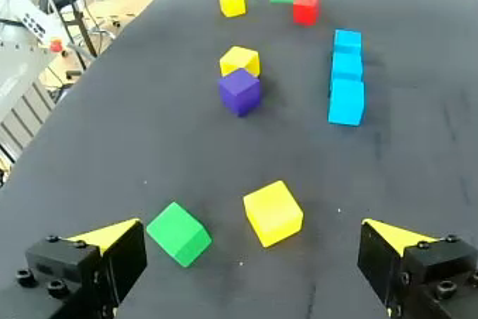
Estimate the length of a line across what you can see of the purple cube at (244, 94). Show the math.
Real span ~ 4.1 cm
Opposite edges: (226, 76), (256, 106)
Apparent span = sqrt((256 - 226)**2 + (106 - 76)**2) = 42 px
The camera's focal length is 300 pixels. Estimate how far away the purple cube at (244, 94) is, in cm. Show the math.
Depth = focal length * real span / apparent span = 300 * 4.1 / 42 = 29.3 cm
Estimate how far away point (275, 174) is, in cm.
24.3
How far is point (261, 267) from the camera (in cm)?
19.1
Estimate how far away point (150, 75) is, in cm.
34.8
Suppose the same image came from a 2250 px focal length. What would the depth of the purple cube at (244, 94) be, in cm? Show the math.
Depth = focal length * real span / apparent span = 2250 * 4.1 / 42 = 219.6 cm
